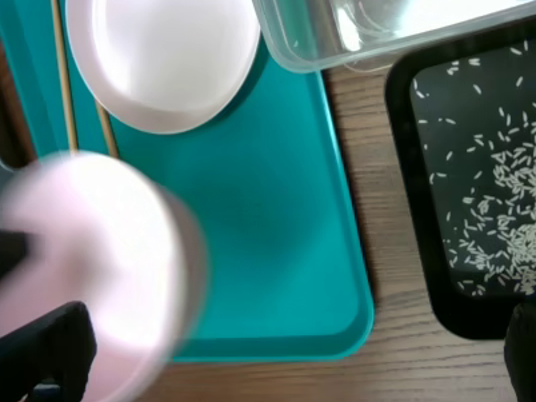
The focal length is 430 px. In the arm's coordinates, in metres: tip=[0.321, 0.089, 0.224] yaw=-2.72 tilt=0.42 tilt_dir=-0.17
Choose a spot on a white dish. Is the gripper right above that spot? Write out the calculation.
White dish: pixel (163, 27)
Spot straight below the gripper: (410, 157)
Offset right in the image ≈ -0.203 m
Offset up in the image ≈ 0.094 m
Image right, in the arm's axes = (cos(yaw), sin(yaw)) = (cos(-2.72), sin(-2.72)) = (-0.912, -0.409)
Image up, in the arm's axes = (-sin(yaw), cos(yaw)) = (0.409, -0.912)
Move = offset right × image right + offset up × image up = -0.203 × (-0.912, -0.409) + 0.094 × (0.409, -0.912) = (0.224, -0.003) m
New position = tip + move = (0.321, 0.089) + (0.224, -0.003) = (0.545, 0.086) m
Distance to move = √(0.224² + (-0.003)²) = 0.224 m
Lined up (within 0.02 m)? 0.224 ≥ 0.02, so no
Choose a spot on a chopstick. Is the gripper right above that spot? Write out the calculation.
Chopstick: pixel (110, 136)
Spot straight below the gripper: (410, 157)
Offset right in the image ≈ -0.271 m
Offset up in the image ≈ 0.001 m
Image right, in the arm's axes = (cos(yaw), sin(yaw)) = (cos(-2.72), sin(-2.72)) = (-0.912, -0.409)
Image up, in the arm's axes = (-sin(yaw), cos(yaw)) = (0.409, -0.912)
Move = offset right × image right + offset up × image up = -0.271 × (-0.912, -0.409) + 0.001 × (0.409, -0.912) = (0.248, 0.110) m
New position = tip + move = (0.321, 0.089) + (0.248, 0.110) = (0.569, 0.199) m
Distance to move = √(0.248² + 0.110²) = 0.271 m
Lined up (within 0.02 m)? 0.271 ≥ 0.02, so no
